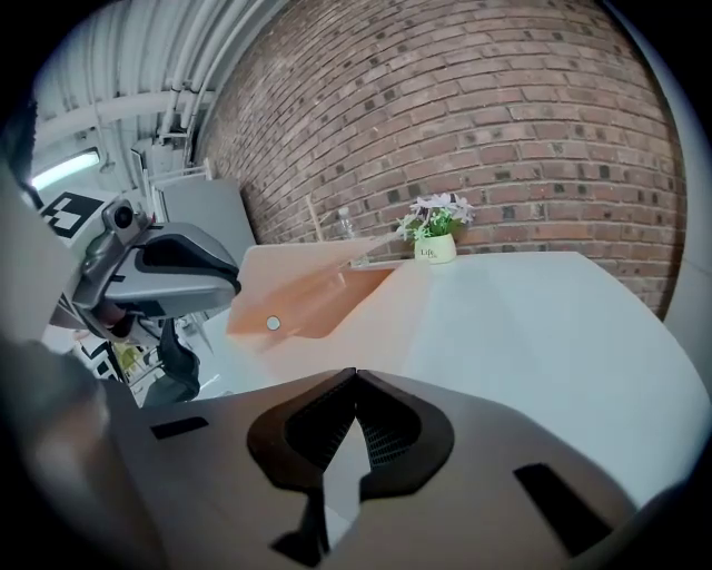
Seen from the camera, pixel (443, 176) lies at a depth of 427 millimetres.
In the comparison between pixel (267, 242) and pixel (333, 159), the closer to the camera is pixel (333, 159).
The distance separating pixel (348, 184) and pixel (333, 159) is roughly 130 millimetres.
